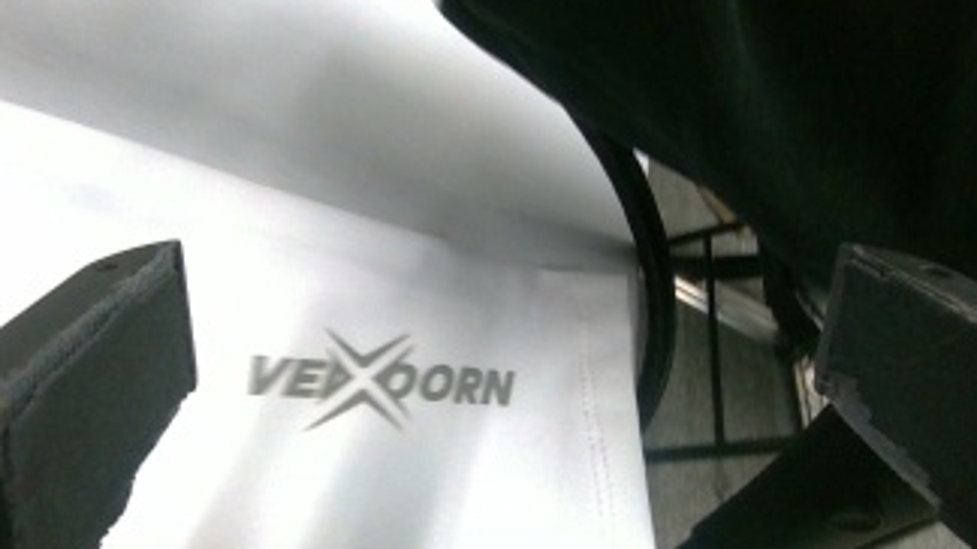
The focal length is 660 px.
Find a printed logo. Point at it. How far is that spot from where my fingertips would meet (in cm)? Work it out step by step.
Where the fingertips would meet: pixel (502, 267), depth ≈ 11.4 cm
Printed logo: pixel (351, 381), depth ≈ 15.5 cm
Ahead = object depth - fingertip depth = 15.5 - 11.4 = 4.1 cm
Right of the fingertips ≈ -3.2 cm
Down from the fingertips ≈ 3.0 cm
Straight-line distance = √(ahead² + right² + down²) = √(4.1² + (-3.2)² + 3.0²) = 6.0 cm
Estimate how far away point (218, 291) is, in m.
0.154
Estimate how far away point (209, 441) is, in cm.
13.4
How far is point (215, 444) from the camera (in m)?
0.134
